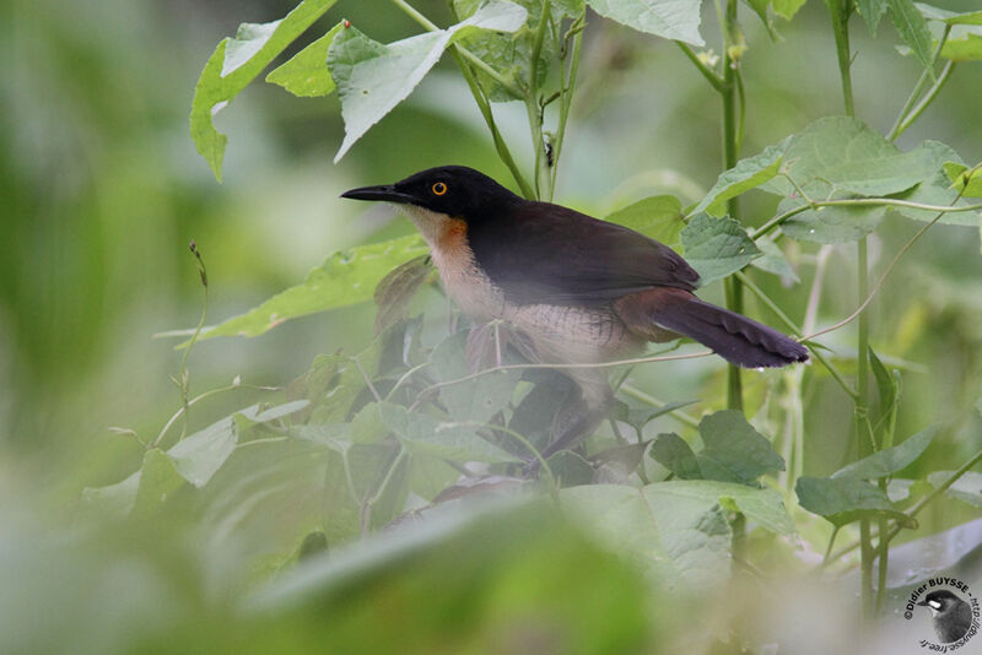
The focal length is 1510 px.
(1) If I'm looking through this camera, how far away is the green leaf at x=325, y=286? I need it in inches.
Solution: 25.6
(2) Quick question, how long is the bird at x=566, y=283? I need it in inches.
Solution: 8.0
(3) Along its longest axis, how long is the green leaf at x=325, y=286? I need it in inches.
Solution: 4.3
